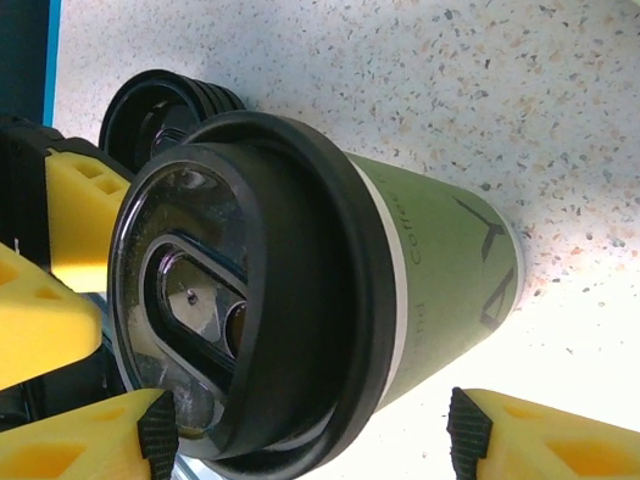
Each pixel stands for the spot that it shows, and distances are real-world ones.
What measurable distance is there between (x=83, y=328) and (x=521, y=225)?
15.2 centimetres

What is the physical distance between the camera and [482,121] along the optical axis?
19.0cm

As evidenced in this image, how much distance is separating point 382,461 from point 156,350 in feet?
0.495

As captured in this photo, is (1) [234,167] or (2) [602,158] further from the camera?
(2) [602,158]

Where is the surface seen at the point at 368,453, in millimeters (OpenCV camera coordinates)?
(24, 105, 236)

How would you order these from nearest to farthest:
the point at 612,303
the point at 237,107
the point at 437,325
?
the point at 437,325 → the point at 612,303 → the point at 237,107

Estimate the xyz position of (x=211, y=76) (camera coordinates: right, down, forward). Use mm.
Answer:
(-75, -113, 323)

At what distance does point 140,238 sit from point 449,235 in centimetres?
8.4

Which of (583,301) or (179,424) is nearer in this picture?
(179,424)

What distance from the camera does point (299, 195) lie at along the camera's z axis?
101 mm

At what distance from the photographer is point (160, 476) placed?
0.086 meters

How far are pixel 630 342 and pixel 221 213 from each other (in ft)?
0.455

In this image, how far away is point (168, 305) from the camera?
124 millimetres

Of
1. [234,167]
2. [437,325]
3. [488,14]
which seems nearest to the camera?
[234,167]

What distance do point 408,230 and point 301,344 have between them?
42mm

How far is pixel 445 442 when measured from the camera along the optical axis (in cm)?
20.6

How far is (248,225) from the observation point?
9.3 centimetres

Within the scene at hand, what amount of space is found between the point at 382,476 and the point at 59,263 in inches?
6.89

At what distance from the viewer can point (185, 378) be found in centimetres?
11.6

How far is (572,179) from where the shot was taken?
0.552ft

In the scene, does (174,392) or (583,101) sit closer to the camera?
(174,392)

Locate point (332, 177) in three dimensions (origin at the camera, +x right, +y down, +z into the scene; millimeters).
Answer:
(3, -13, 102)

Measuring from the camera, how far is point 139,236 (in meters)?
0.126
